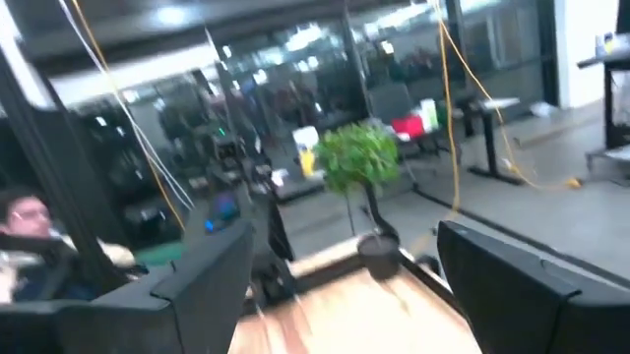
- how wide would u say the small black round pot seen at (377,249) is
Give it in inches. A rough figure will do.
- Just about 4 inches.
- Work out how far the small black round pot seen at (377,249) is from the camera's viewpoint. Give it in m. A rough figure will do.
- Looks like 0.86 metres.
